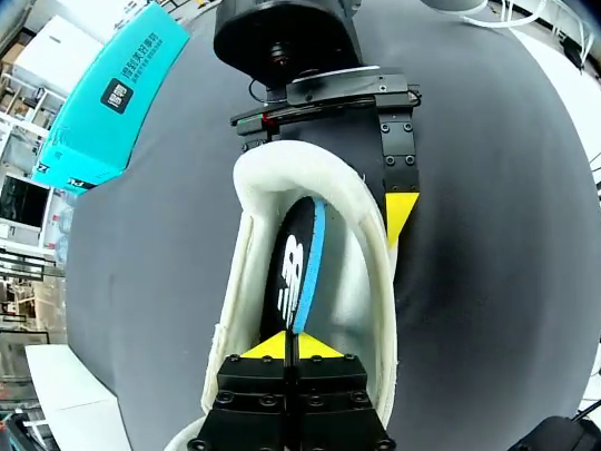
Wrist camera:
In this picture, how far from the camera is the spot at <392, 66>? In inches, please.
8 inches.
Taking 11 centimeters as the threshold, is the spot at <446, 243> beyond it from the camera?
Yep.
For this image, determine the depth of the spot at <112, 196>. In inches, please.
12 inches.
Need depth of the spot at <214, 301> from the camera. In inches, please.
8 inches.
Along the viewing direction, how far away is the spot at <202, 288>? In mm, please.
209 millimeters.
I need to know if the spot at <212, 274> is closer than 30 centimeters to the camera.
Yep.
